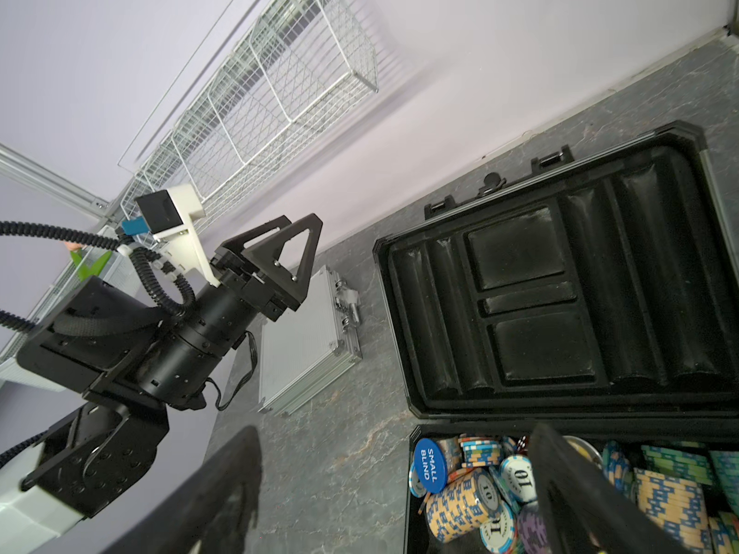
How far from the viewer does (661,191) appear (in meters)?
0.230

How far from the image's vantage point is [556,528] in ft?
0.260

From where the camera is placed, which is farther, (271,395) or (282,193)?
(282,193)

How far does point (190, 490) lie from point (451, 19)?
56.3cm

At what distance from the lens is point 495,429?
0.311m

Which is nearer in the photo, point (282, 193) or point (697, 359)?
point (697, 359)

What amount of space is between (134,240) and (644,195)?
0.436 metres

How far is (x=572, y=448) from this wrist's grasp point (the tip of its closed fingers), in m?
0.049

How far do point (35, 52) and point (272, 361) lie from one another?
0.595 metres

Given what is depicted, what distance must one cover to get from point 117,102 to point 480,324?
2.260ft

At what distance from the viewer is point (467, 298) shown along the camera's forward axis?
35.4cm

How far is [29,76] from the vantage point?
1.810ft

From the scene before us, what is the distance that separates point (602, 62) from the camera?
0.442 metres

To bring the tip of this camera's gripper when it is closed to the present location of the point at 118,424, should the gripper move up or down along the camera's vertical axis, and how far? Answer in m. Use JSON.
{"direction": "down", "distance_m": 0.058}

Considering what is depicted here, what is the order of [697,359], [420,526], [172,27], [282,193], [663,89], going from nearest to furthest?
[697,359] < [420,526] < [663,89] < [172,27] < [282,193]

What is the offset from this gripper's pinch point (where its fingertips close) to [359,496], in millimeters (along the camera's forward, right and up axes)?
(349, -21, -238)

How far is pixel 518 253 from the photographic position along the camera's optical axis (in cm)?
31.4

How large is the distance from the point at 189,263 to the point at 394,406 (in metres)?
0.331

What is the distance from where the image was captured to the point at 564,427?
0.276 m

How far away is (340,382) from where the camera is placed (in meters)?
0.568

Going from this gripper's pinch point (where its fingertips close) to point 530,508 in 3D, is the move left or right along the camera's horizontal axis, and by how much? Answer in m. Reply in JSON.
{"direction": "right", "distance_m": 0.129}

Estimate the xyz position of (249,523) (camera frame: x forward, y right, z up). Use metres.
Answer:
(0.096, -0.035, -0.067)

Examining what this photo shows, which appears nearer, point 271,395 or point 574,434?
point 574,434

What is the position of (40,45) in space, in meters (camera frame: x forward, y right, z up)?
(0.512, -0.504, 0.334)

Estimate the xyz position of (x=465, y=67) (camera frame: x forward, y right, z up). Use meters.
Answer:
(0.479, 0.156, 0.315)

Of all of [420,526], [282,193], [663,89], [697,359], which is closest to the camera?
[697,359]

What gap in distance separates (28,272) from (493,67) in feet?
3.145
